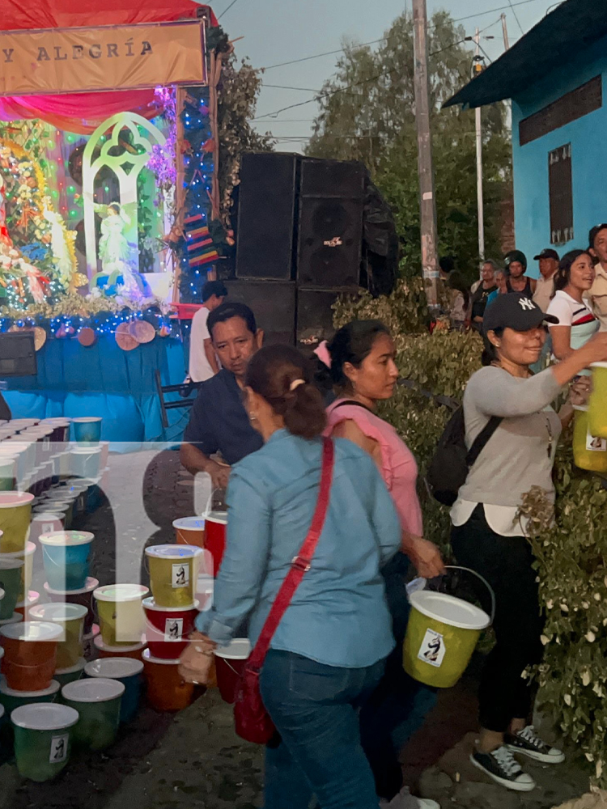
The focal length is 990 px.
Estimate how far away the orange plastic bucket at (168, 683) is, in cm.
454.3
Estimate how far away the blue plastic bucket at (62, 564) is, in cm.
460.2
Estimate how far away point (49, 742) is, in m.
3.852
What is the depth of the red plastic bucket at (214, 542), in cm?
476.2
